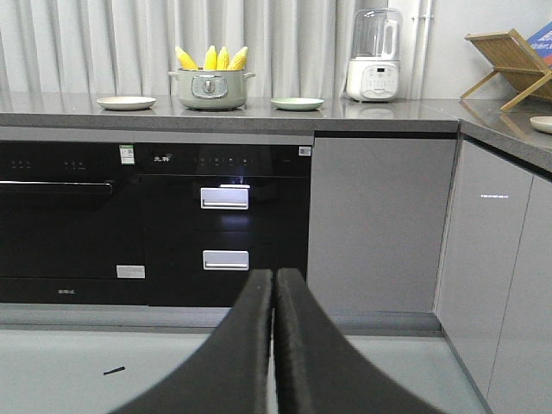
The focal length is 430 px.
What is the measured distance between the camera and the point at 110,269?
1554 millimetres

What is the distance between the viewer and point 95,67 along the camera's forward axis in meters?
1.94

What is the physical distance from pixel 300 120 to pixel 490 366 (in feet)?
2.88

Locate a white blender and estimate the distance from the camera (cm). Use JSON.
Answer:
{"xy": [374, 56], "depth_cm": 176.6}

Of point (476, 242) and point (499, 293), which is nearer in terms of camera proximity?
point (499, 293)

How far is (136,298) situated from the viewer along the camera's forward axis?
1600mm

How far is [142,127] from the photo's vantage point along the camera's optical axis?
137.8cm

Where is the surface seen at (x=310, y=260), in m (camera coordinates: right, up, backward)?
(0.119, -0.240, -1.535)

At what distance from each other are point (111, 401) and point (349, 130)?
1.11 metres

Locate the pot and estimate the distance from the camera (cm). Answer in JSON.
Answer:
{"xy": [210, 89], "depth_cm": 142.1}

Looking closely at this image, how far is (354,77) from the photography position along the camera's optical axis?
176.5 centimetres

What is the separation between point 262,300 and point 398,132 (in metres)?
1.36

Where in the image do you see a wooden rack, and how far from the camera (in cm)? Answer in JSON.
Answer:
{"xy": [509, 56], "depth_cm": 157.6}

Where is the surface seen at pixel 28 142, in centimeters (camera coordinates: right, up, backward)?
(-81.0, 16.8, -140.4)

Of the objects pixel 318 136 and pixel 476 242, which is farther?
pixel 318 136

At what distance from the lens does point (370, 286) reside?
5.137ft

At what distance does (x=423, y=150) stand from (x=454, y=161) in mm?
109

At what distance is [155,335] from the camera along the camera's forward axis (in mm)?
1617

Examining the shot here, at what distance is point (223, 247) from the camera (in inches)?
60.04
